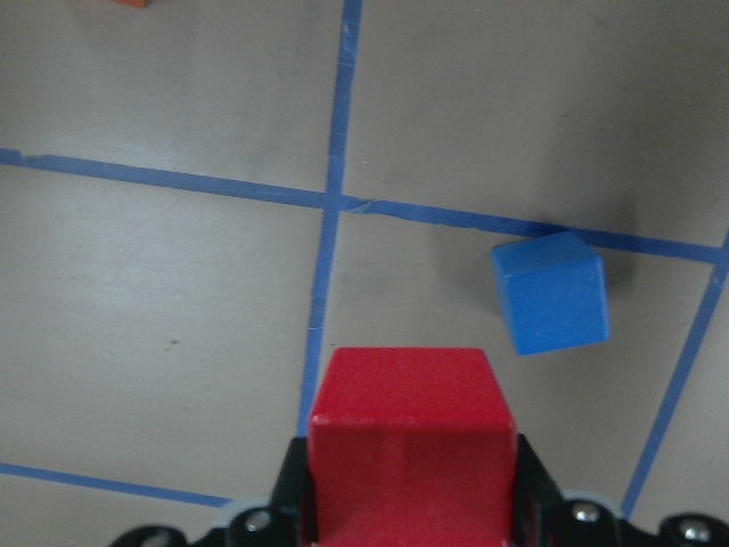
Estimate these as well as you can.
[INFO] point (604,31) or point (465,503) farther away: point (604,31)
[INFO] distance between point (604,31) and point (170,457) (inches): 15.4
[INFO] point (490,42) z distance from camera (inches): 11.2
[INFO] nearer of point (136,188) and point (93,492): point (136,188)
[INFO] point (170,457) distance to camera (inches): 15.3
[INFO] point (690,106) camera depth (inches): 11.4
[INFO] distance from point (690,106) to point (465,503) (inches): 10.5
